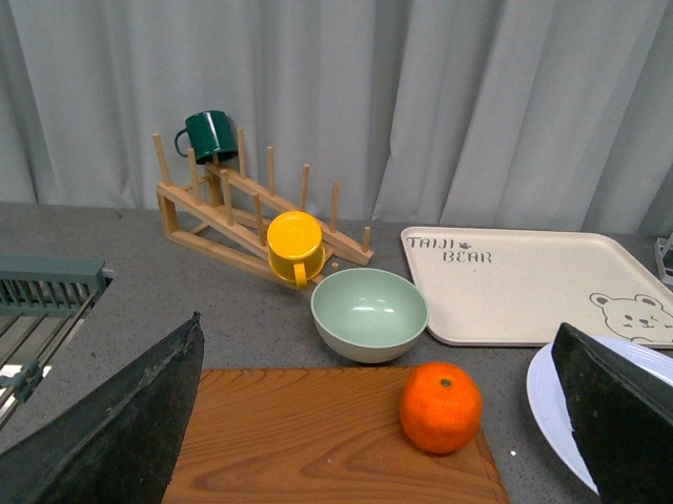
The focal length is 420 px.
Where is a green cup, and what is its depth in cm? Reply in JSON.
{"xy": [208, 128], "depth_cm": 66.2}
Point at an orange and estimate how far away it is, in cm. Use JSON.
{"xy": [443, 403], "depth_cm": 35.3}
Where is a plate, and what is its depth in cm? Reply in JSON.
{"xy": [545, 419], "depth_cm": 39.7}
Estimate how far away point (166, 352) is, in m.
0.083
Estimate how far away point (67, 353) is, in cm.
47.4
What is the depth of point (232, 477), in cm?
35.6
